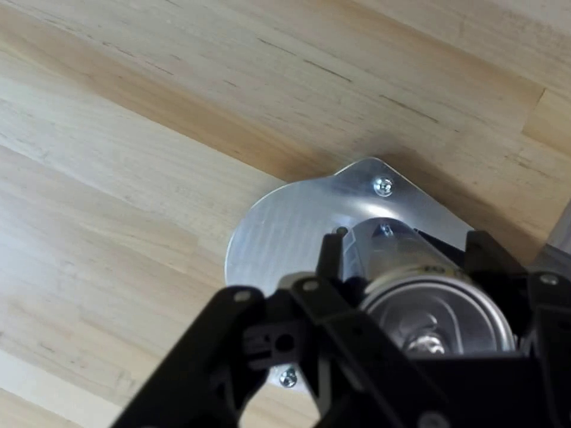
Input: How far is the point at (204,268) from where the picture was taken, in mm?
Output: 342
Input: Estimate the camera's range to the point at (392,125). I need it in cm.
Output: 29.9
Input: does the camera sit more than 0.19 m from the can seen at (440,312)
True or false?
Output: false
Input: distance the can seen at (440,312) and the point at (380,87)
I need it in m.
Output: 0.205
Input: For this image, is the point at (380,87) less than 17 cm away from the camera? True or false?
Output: false
